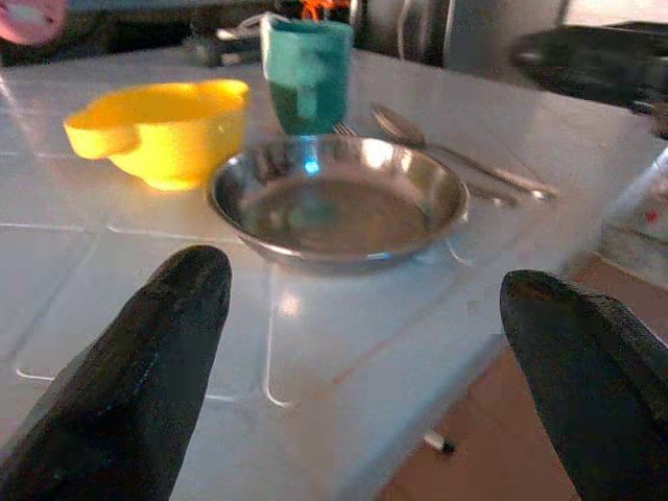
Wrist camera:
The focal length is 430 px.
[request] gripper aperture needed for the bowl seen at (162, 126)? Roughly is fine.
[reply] 11 centimeters
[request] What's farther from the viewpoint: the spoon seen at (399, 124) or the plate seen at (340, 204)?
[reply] The spoon is the farther one.
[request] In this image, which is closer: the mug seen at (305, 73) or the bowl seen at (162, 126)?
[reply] The bowl is closer to the camera.
